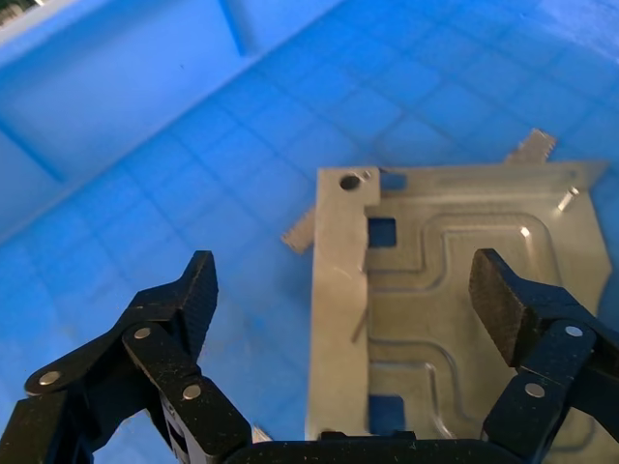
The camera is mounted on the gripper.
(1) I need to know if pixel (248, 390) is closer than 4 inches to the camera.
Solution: No.
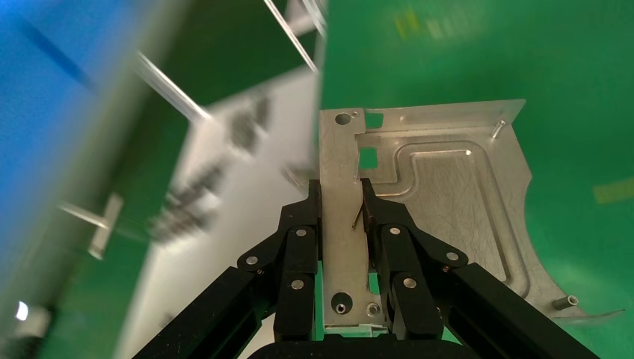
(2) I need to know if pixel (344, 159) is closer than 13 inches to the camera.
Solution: Yes.
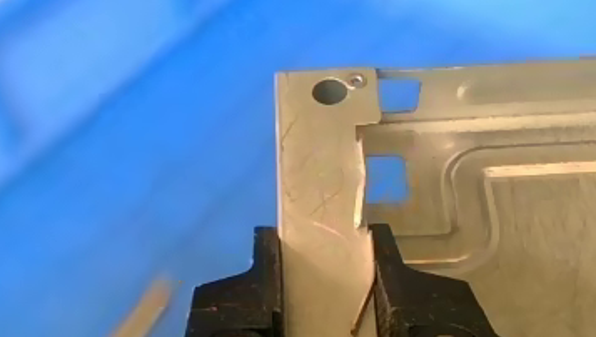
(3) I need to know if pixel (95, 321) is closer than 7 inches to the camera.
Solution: No.
